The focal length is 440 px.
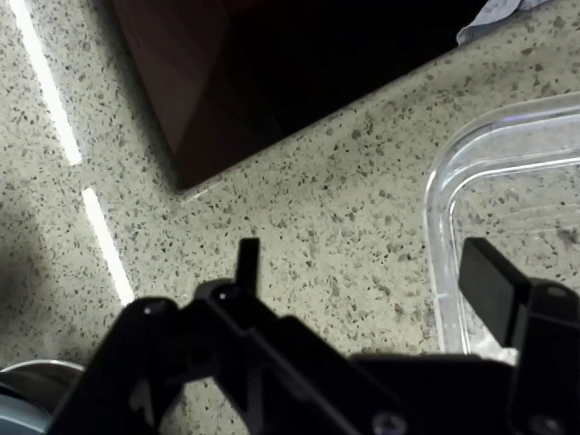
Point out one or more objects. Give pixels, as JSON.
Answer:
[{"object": "clear plastic container", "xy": [440, 182]}]

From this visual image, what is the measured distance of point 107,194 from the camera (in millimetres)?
309

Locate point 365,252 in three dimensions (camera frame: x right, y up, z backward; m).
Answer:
(0.045, -0.021, -0.264)

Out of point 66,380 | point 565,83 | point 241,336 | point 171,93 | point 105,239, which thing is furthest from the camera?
point 171,93

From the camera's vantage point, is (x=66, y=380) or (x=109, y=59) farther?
(x=109, y=59)

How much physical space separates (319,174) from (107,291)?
168 millimetres

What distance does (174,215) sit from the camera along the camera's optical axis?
29.6 centimetres

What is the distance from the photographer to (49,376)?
0.882 feet

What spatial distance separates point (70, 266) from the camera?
1.030 feet

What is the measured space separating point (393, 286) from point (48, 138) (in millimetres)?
265

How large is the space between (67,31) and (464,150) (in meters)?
0.288

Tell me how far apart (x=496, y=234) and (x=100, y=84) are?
0.278 meters

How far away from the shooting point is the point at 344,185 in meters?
0.269

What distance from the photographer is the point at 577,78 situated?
9.44 inches

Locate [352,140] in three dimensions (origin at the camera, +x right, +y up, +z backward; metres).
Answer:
(0.038, 0.047, -0.269)

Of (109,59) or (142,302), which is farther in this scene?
(109,59)

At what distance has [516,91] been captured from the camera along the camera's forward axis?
24.7cm

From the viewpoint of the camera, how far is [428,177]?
0.257 meters
